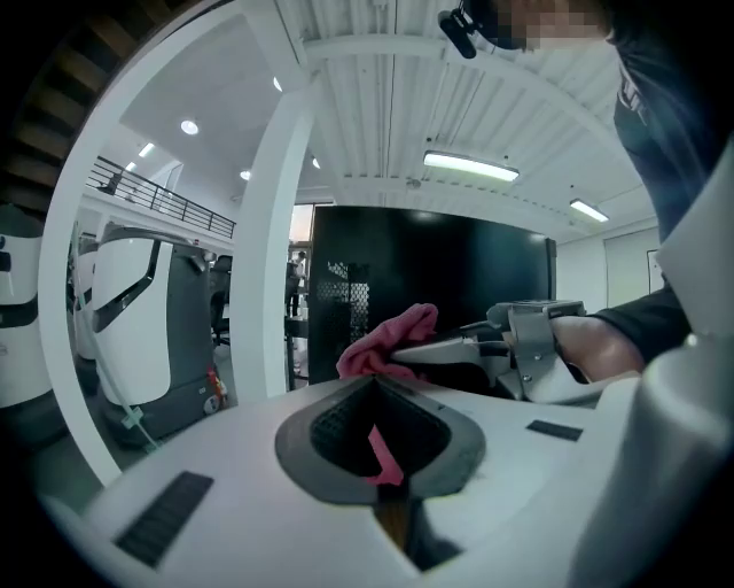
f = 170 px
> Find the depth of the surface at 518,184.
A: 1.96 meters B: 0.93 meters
A: 1.96 meters
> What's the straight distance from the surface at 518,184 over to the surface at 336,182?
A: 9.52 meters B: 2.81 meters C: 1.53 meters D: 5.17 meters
B: 2.81 meters
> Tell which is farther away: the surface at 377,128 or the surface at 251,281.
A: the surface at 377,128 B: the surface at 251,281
A: the surface at 377,128
